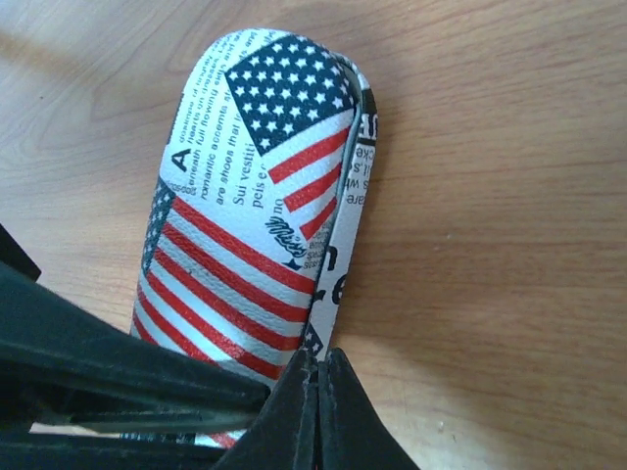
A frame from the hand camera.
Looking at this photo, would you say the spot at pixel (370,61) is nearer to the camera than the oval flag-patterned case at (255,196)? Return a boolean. False
